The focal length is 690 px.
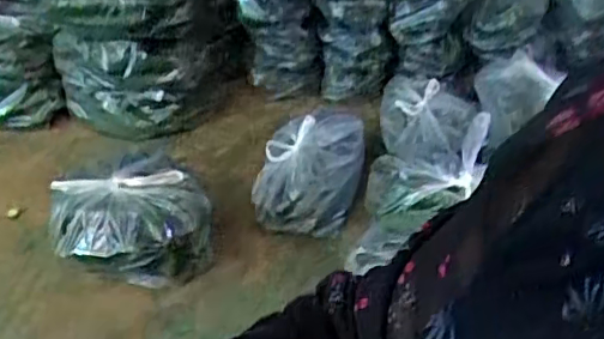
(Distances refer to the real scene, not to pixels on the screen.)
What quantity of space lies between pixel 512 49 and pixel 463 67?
0.405ft

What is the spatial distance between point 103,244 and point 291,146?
434mm

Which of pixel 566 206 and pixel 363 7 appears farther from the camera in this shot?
pixel 363 7

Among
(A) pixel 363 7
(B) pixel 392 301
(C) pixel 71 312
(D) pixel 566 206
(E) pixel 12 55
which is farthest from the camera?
(A) pixel 363 7

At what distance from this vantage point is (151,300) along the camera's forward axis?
129.0 centimetres

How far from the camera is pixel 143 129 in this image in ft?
5.709

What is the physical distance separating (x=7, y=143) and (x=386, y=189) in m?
1.023

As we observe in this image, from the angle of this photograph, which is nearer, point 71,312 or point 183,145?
point 71,312

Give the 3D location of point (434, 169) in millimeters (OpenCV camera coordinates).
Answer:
(244, 0, 1277)

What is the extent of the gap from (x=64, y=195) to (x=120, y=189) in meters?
0.115

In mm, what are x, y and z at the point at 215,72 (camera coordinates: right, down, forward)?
(-237, -265, 1899)

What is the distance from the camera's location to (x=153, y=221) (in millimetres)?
1259

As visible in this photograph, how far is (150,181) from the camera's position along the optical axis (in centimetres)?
133.3

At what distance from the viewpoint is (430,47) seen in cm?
173.4

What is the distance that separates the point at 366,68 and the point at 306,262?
2.106 feet

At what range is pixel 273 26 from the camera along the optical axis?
1.781 m

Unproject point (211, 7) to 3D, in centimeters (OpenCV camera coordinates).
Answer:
(-23.2, -41.5, 178.4)

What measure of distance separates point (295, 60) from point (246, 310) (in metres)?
0.785

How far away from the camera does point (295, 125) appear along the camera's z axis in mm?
1543

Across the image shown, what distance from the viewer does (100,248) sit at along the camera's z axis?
1234 millimetres

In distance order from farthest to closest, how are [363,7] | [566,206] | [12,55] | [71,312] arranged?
[363,7]
[12,55]
[71,312]
[566,206]

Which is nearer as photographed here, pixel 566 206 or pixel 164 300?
pixel 566 206

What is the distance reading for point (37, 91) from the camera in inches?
66.42
